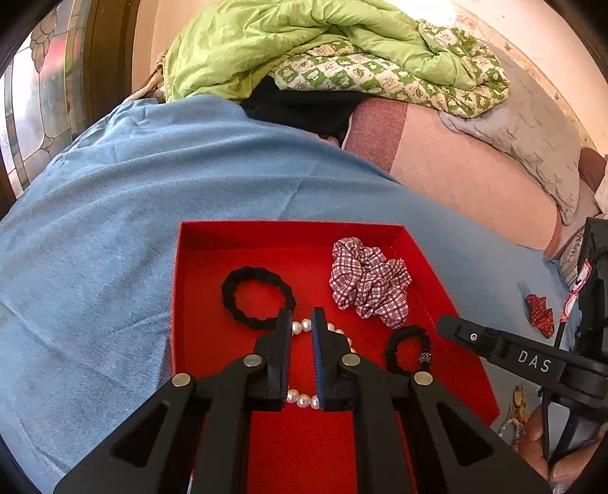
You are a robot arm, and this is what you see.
Query: Tell me the distance between the camera and the surface at 371,143. Give it in inches.
Result: 17 inches
Query: Distance of the surface at 371,143 relative to the surface at 225,216 in inches?
Result: 14 inches
Query: At what distance from the camera does the surface at 285,454 appear in inches?
Result: 4 inches
Query: Hey, which is nearer the camera, the surface at 426,288 or the surface at 393,401?
Result: the surface at 393,401
